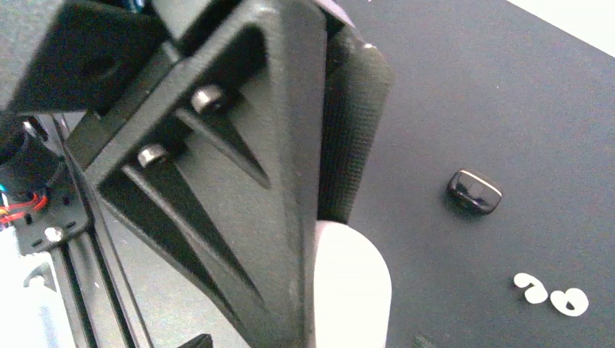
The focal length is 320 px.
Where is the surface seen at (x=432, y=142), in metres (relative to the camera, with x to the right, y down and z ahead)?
(0.162, -0.041, 0.394)

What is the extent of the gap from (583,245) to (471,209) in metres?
0.116

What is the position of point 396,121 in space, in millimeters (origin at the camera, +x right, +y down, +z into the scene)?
(122, -71, 413)

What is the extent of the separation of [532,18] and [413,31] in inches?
8.11

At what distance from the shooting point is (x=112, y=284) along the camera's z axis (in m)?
0.319

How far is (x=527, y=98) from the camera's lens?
0.426 meters

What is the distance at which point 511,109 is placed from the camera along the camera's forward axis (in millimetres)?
417

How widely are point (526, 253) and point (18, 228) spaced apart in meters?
0.542

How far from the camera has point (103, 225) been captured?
13.68 inches

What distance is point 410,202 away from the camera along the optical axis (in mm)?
353

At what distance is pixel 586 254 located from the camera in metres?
0.318

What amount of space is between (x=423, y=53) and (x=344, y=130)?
1.476 ft

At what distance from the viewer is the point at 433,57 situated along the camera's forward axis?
18.60 inches

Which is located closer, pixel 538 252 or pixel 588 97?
pixel 538 252

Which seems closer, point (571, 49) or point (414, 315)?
point (414, 315)

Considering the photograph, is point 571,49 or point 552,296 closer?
point 552,296

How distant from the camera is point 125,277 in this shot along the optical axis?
0.322 meters
